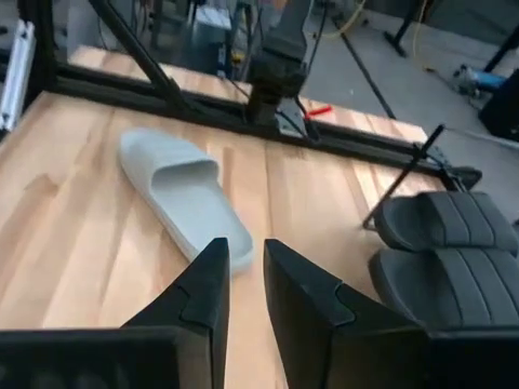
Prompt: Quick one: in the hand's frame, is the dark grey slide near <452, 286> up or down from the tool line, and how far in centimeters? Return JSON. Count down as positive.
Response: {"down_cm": 15}

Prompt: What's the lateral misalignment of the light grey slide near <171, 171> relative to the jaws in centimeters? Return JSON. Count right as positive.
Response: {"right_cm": -7}

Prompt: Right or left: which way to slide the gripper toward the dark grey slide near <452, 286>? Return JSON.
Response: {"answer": "right"}

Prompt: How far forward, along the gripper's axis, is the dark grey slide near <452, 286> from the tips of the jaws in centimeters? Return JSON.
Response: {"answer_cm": 19}

